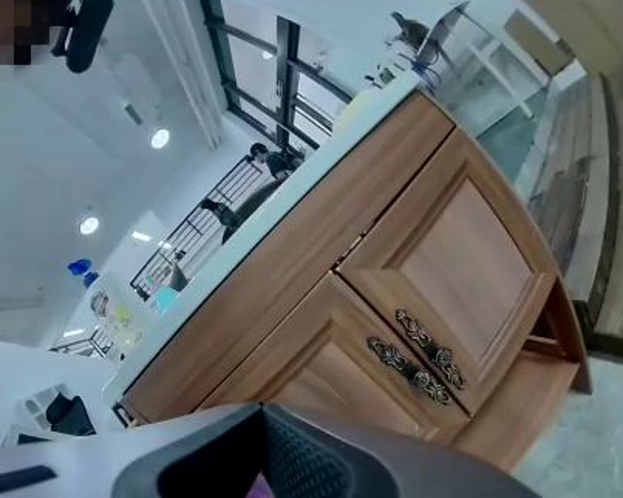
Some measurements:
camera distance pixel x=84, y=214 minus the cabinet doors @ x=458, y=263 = 3218 millimeters
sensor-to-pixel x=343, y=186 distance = 260 millimeters
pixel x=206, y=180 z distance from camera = 5605 millimeters
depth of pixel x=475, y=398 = 246 millimeters
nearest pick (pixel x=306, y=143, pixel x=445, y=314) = Pixel x=445, y=314
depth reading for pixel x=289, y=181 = 250 millimeters
